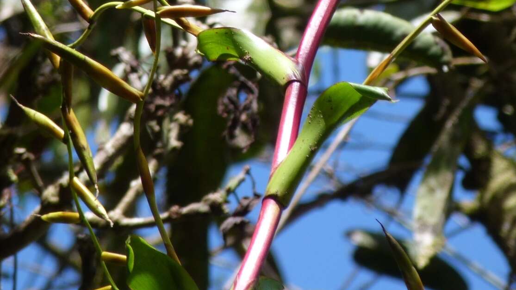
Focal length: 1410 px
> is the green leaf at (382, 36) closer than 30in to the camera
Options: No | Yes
Yes
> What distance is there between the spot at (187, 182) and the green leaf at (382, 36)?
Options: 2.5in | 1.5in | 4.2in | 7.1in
7.1in
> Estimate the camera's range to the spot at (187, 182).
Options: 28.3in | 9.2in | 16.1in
28.3in
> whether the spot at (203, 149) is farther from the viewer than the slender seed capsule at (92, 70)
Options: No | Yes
Yes
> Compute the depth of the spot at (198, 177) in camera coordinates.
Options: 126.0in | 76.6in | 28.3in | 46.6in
28.3in
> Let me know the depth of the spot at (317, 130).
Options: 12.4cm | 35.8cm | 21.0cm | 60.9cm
35.8cm
